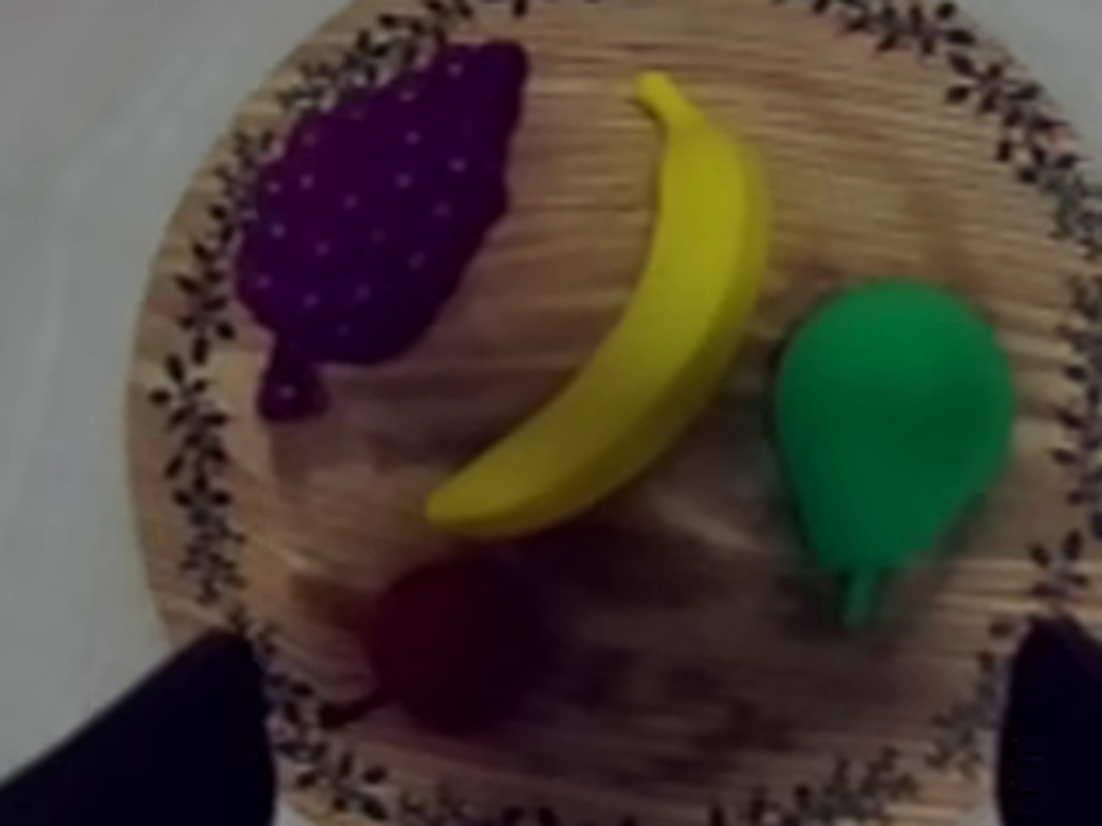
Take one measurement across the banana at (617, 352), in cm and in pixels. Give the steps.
Physical span ≈ 12.4 cm
Edge pixels: (529, 530), (728, 133)
Apparent span = √((728 - 529)² + (530 - 133)²) = 444 px
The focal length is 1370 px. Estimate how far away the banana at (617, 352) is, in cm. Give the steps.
Distance = focal length · physical span / apparent span = 1370 · 12.4 / 444 = 38.3 cm
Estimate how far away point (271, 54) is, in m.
0.42
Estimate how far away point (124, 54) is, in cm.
42.2
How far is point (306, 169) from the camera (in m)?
0.36
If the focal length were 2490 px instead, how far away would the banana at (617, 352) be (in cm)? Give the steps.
Distance = focal length · physical span / apparent span = 2490 · 12.4 / 444 = 69.5 cm
